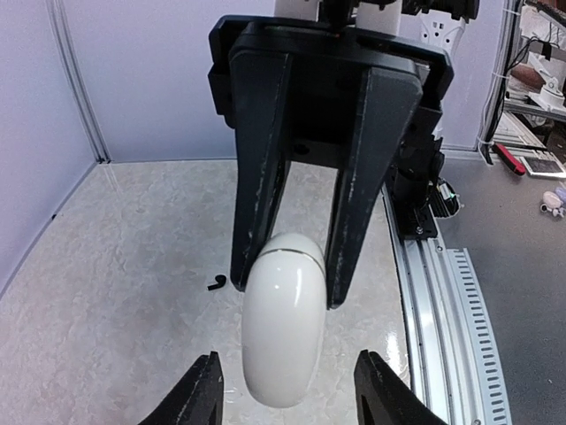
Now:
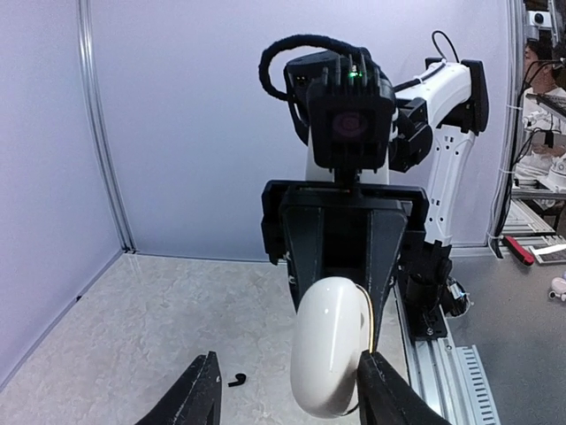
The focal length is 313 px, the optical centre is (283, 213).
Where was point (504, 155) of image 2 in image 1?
[498, 59]
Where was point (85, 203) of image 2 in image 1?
[54, 117]
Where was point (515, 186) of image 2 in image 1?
[506, 97]
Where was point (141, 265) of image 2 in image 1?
[116, 173]
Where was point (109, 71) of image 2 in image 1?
out of view
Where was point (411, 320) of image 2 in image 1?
[399, 217]
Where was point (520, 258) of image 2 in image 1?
[511, 166]
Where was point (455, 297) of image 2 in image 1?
[445, 197]
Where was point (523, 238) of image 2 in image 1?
[513, 148]
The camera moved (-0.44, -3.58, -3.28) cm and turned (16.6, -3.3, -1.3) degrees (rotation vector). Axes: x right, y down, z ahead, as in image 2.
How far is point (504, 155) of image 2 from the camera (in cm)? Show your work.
Match in image 1: (498, 59)
Lens distortion: too large to triangulate
Depth by eye ≈ 59.2 cm
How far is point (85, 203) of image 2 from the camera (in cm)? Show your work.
Match in image 1: (54, 117)
Lens distortion: too large to triangulate
Depth by eye ≈ 70.1 cm
